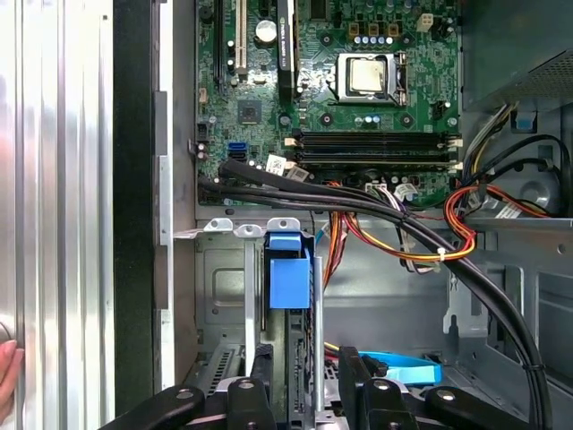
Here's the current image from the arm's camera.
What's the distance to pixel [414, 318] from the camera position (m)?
0.348
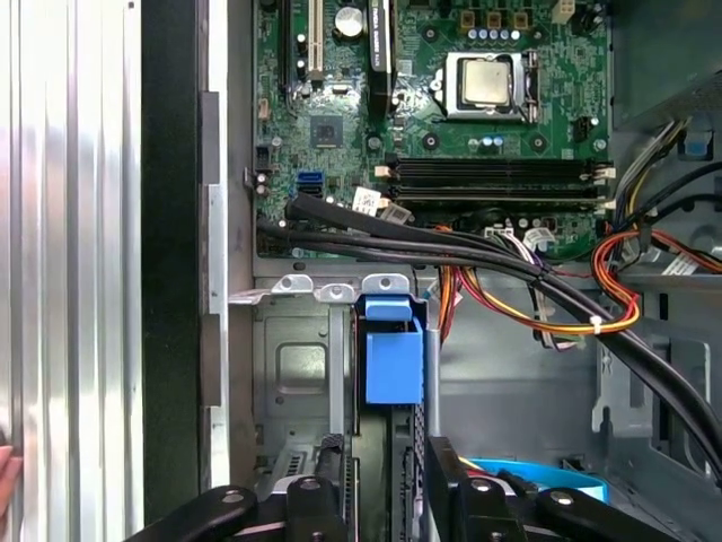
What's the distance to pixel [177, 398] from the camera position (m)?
0.146
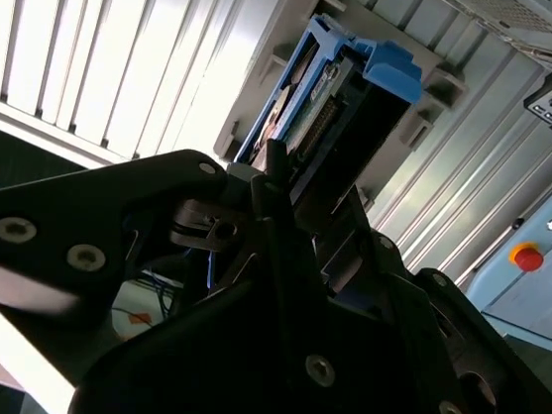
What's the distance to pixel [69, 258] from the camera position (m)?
0.069
